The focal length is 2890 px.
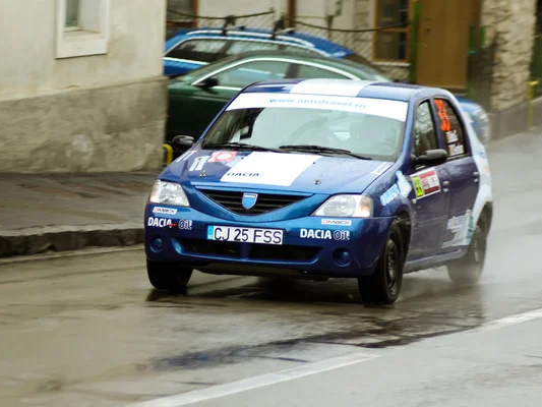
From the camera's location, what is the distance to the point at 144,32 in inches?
1443

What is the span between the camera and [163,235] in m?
19.7

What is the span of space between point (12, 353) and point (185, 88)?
23966mm

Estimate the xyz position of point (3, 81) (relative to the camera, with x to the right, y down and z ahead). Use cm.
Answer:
(-292, -133, 3153)

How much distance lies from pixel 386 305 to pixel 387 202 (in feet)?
3.03

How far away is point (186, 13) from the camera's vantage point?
56.0 metres

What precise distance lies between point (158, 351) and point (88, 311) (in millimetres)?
3006

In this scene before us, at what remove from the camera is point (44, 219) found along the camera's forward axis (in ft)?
85.8

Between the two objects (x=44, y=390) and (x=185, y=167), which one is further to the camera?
(x=185, y=167)

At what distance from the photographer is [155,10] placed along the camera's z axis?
36936 mm

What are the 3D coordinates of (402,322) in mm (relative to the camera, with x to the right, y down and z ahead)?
(846, 764, 18610)

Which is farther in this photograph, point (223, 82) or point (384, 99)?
point (223, 82)

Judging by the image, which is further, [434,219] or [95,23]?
[95,23]

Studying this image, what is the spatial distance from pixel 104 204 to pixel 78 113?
4.55 meters

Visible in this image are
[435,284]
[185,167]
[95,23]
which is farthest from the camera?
[95,23]

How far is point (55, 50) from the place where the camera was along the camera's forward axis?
1303 inches

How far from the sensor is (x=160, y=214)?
19.8 metres

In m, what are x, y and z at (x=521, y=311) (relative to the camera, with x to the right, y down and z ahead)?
(1.73, 0.75, 20.00)

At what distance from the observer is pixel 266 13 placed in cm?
5103

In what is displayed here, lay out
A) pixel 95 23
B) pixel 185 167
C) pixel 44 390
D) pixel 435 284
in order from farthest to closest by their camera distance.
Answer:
pixel 95 23 → pixel 435 284 → pixel 185 167 → pixel 44 390

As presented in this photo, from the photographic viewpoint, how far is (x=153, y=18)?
36905 mm

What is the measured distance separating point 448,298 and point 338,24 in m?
36.0

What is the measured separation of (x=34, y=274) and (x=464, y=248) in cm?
372
